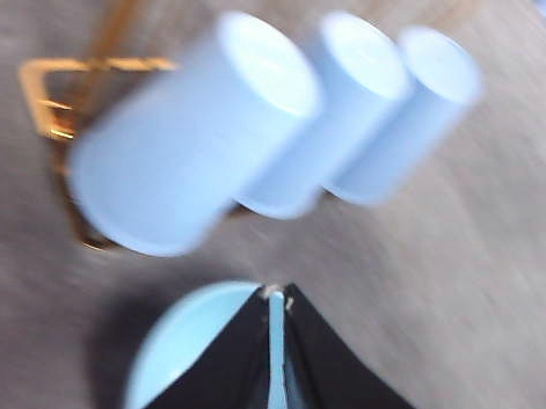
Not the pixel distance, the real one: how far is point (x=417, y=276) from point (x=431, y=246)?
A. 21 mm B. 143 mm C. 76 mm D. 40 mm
D
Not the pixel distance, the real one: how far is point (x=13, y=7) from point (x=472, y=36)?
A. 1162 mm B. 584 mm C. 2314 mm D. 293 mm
B
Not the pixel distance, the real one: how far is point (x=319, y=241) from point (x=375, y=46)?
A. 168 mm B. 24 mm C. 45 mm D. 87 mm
A
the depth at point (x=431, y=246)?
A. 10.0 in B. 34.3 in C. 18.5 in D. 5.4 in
C
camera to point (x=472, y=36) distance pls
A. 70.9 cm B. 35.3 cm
A
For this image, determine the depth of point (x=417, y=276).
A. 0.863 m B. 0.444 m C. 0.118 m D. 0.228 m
B
